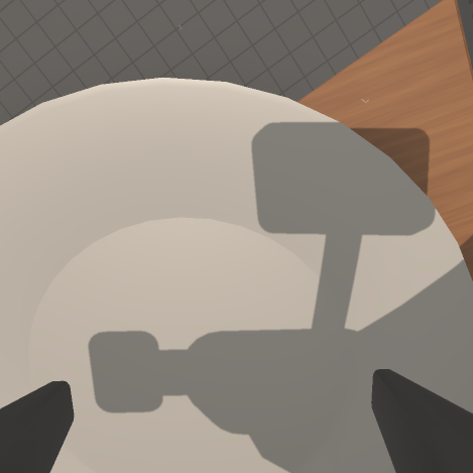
Of the plate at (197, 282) and the spot at (193, 97), which is nearer to your fingertips?
=> The plate
How far vertically does the spot at (164, 394) sit from the gripper's forward line, in the gripper's own frame?
=> Down 37 mm
Give me the fingertip distance to the spot at (356, 85).
=> 134 mm
Tool tip moves 100 mm along its heading. Still short of the spot at (164, 394) afterwards? True or false?
=> False
Compared with the jaws, is the spot at (164, 394) on the left or the right?
=> Left
